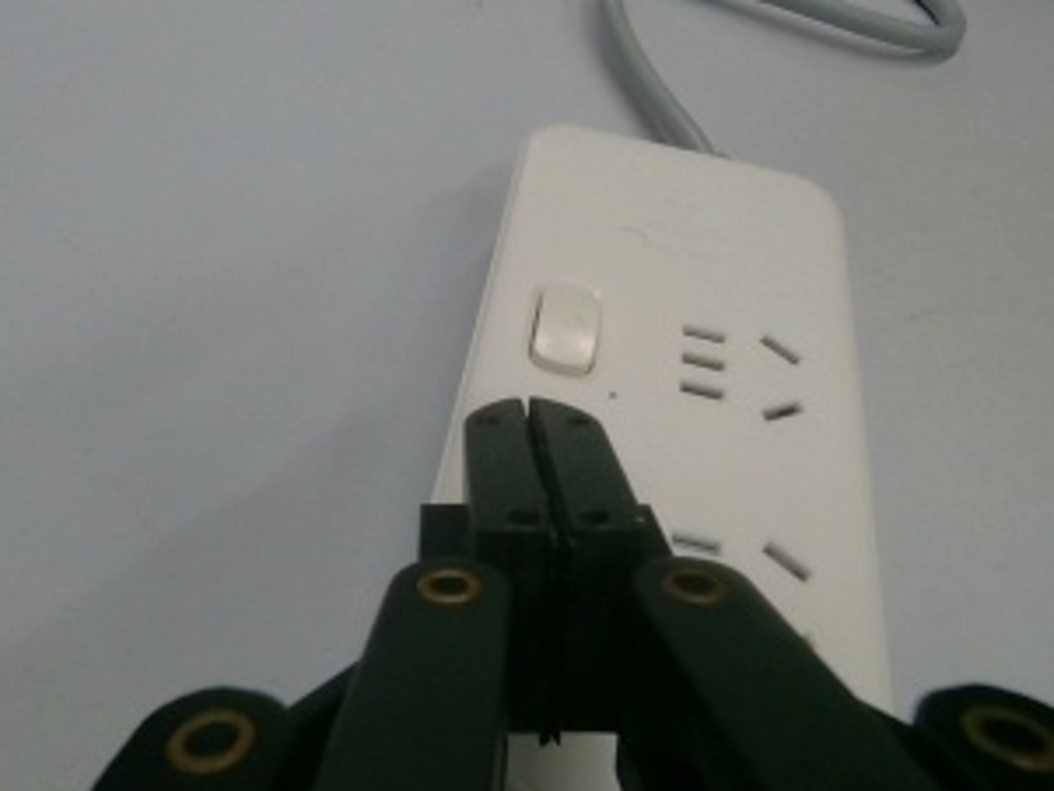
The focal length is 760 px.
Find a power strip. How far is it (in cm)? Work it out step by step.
Location: (667, 306)
Opposite edges: (470, 350), (864, 449)
Size in pixels = sqrt((864 - 470)^2 + (449 - 350)^2) = 406 px
Actual size: about 6.9 cm
Distance = focal length * actual size / size in pixels = 760 * 6.9 / 406 = 12.9 cm
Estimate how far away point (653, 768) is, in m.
0.071
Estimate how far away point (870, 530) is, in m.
0.120
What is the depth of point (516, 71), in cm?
22.3
